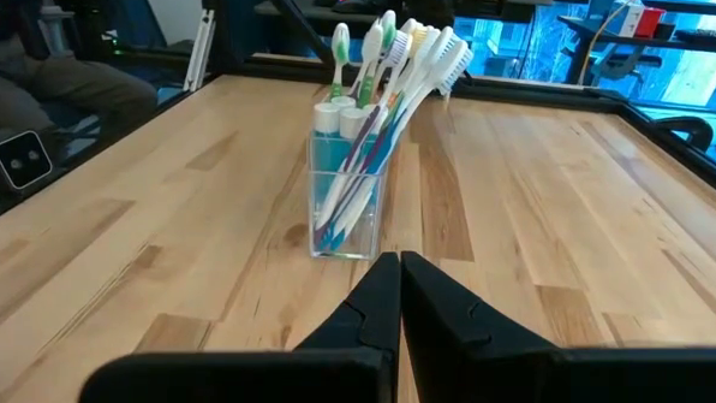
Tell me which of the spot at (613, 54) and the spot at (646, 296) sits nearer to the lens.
The spot at (646, 296).
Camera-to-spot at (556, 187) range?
Approx. 0.437 m.
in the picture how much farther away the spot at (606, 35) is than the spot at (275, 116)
Approx. 1.431 m.
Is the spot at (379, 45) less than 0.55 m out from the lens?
Yes.
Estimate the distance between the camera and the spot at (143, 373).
Approx. 0.035 m.
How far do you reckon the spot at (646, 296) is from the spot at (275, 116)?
Approx. 0.476 m.
